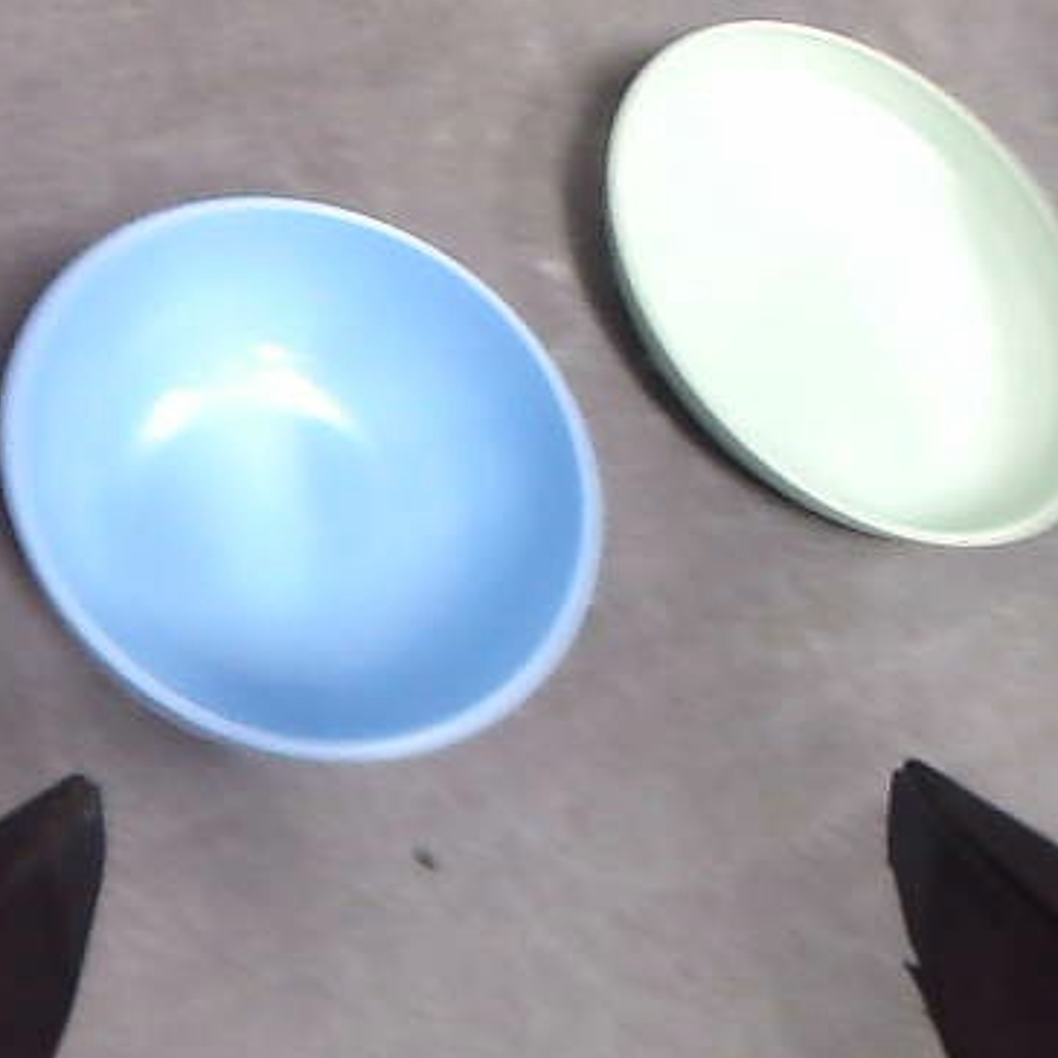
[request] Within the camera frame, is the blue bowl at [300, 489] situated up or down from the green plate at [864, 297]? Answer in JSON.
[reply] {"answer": "down"}
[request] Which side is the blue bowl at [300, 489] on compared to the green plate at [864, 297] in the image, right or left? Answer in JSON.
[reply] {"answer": "left"}
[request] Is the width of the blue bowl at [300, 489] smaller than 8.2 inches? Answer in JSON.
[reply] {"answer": true}
